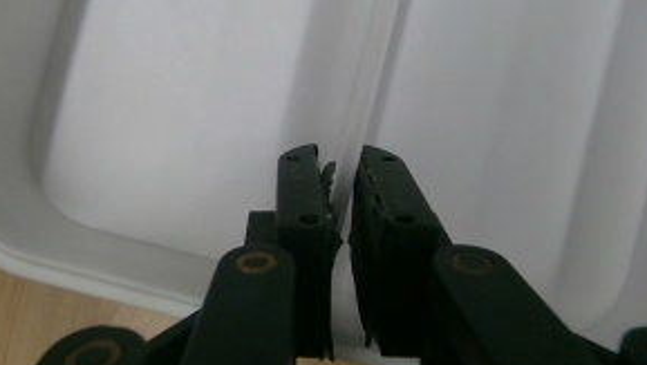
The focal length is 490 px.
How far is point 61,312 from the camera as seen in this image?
0.716ft

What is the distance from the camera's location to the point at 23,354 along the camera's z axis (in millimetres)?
218

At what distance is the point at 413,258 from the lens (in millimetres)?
75

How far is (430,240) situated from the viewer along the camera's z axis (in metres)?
0.075

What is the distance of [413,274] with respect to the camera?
7.6cm

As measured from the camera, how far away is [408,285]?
0.250 ft
